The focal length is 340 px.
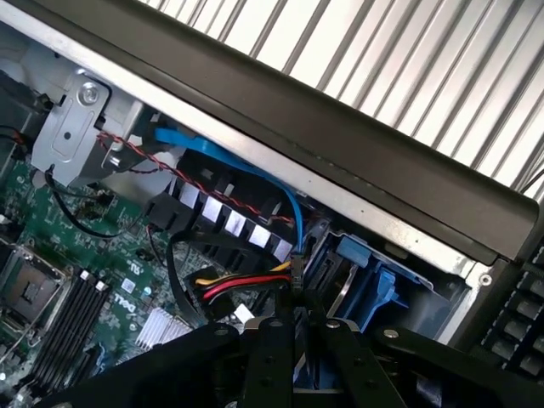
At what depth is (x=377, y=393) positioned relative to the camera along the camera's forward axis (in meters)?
0.072

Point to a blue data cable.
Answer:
(222, 158)

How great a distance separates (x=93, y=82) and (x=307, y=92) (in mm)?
191

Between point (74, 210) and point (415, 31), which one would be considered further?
point (74, 210)

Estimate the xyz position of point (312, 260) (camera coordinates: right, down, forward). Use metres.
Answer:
(0.022, 0.028, 0.179)

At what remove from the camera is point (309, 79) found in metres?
0.341

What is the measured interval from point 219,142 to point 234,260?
0.350 feet

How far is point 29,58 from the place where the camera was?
0.899 feet

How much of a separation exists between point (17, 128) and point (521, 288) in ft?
1.664

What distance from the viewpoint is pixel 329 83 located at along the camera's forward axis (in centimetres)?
33.8

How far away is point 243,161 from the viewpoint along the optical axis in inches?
7.28

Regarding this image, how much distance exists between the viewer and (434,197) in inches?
5.96

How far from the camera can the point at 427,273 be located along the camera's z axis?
0.168 meters

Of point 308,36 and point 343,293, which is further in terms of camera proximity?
point 308,36

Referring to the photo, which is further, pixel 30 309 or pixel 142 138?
pixel 30 309

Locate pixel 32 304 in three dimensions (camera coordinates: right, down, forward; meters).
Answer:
(-0.264, 0.107, 0.365)

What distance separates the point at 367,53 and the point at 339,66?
0.098 ft

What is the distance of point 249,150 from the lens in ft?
0.553
